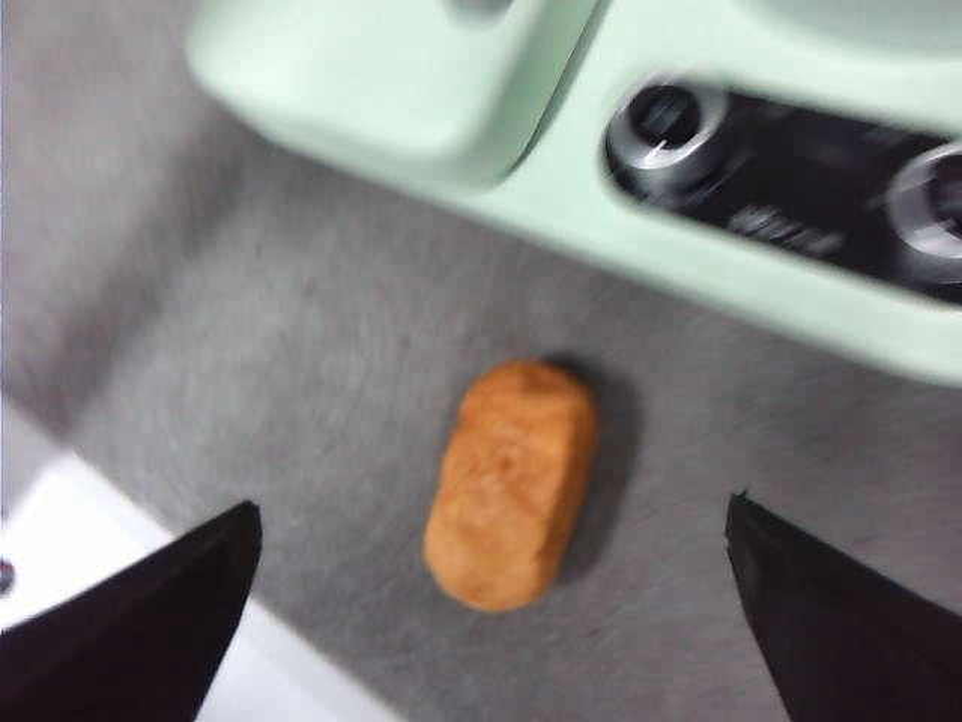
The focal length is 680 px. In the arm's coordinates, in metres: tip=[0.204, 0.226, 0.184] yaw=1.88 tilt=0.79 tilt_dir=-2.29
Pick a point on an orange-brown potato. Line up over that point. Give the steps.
Orange-brown potato: at (519, 452)
Where the gripper would land: (681, 541)
Error right in the image ≈ -0.042 m
Error up in the image ≈ 0.028 m
Image right, in the arm's axes = (cos(yaw), sin(yaw)) = (cos(1.88), sin(1.88)) = (-0.304, 0.953)
Image up, in the arm's axes = (-sin(yaw), cos(yaw)) = (-0.953, -0.304)
Move = error right × image right + error up × image up = -0.042 × (-0.304, 0.953) + 0.028 × (-0.953, -0.304) = (-0.014, -0.049) m
Goal = tip + move = (0.204, 0.226) + (-0.014, -0.049) = (0.190, 0.177) m
Distance to move = √((-0.014)² + (-0.049)²) = 0.051 m
Already lined up (within 0.02 m)? 0.051 ≥ 0.02, so no
